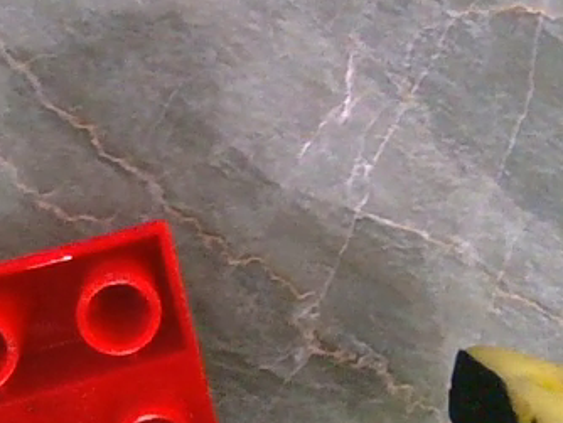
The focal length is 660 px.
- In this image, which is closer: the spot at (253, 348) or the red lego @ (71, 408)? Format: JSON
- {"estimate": "red lego @ (71, 408)"}
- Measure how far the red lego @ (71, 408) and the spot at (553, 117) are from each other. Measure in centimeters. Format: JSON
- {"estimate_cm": 8.3}
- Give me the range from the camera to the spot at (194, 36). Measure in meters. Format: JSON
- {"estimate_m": 0.092}
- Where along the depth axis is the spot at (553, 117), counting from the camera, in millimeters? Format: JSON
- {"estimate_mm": 109}
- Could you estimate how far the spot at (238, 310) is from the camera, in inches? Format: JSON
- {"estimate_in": 4.0}
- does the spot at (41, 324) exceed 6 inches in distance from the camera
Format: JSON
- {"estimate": false}
